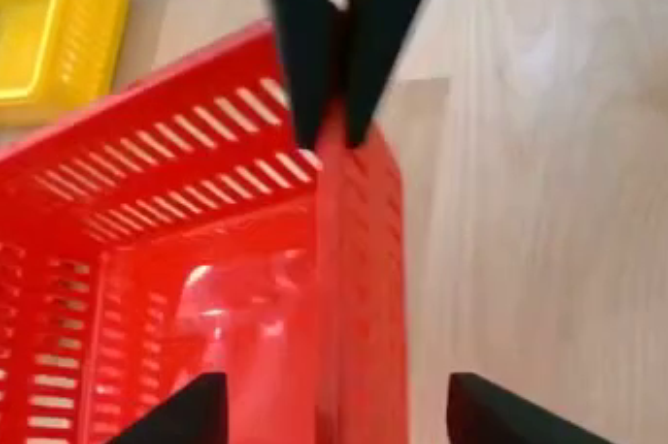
**Question:** Along the gripper's pointing direction, would the yellow basket at column 18, row 6 lie beyond a 30 centimetres advance? Yes or no?
**Answer:** Yes

**Question:** Along the gripper's pointing direction, would the top red perforated plastic basket at column 169, row 249 lie beyond a 7.4 centimetres advance? Yes or no?
**Answer:** Yes

**Question:** how far left or right do the fingers have to go to be in line with the yellow basket at column 18, row 6
**Answer:** Left: 19.8 centimetres

**Question:** The top red perforated plastic basket at column 169, row 249 right of the gripper? Yes or no?
**Answer:** No

